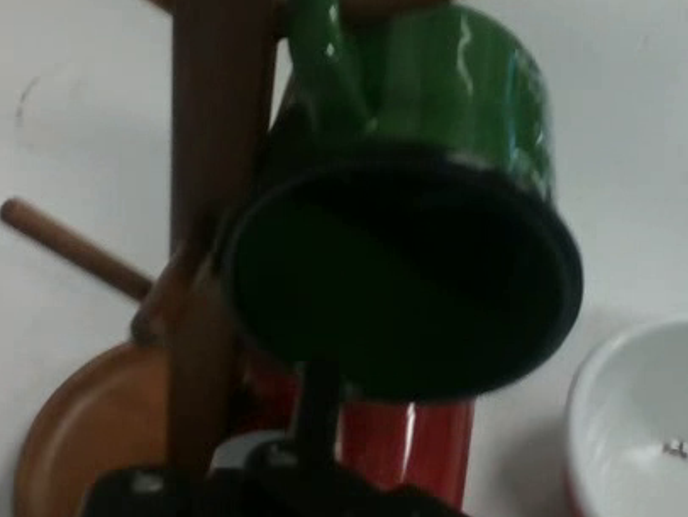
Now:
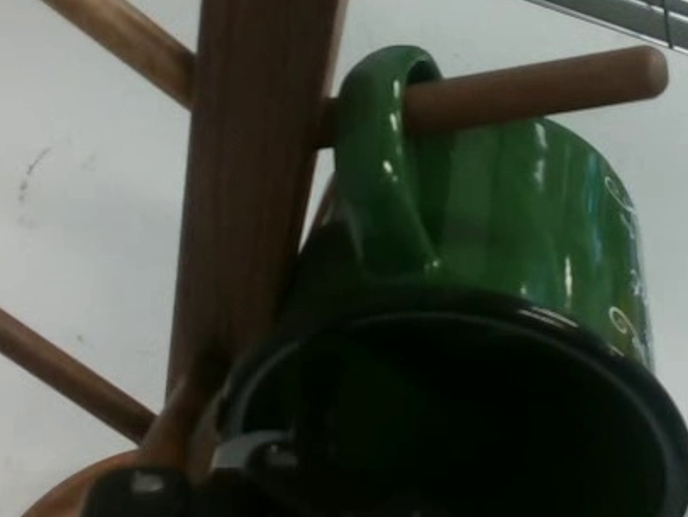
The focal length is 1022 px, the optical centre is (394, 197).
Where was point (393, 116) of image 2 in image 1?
[332, 8]
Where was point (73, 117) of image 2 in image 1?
[56, 44]
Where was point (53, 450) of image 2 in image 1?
[71, 339]
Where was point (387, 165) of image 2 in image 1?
[330, 49]
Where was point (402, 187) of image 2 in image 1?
[343, 66]
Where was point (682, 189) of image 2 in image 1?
[627, 73]
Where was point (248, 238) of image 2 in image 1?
[226, 117]
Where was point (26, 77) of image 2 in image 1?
[7, 8]
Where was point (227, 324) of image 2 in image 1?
[216, 192]
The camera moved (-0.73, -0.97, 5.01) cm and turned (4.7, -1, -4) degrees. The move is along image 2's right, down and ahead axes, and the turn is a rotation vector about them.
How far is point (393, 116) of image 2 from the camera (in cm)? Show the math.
In image 1: (332, 8)
Lens distortion: small
With the camera's turn undone = (332, 8) rotated by (-4.7, 1, 4) degrees = (361, 90)
Shift in x = 361 - 393 = -32 px
Pixels from centre = 361 - 394 = -33 px
Depth = (focal length * move right - pixels from centre * move ahead) / shift = (1022 * (-0.73) - (-33) * 5.01) / (-32) = (-746.06 - (-165.33)) / (-32) = -580.73 / (-32) = 18.1 cm
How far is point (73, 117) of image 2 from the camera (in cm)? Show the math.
In image 1: (56, 44)
Lens distortion: small
With the camera's turn undone = (56, 44) rotated by (-4.7, 1, 4) degrees = (87, 107)
Shift in x = 87 - 73 = 14 px
Pixels from centre = 87 - 394 = -307 px
Depth = (focal length * move right - pixels from centre * move ahead) / shift = (1022 * (-0.73) - (-307) * 5.01) / 14 = (-746.06 - (-1538.07)) / 14 = 792.01 / 14 = 56.6 cm
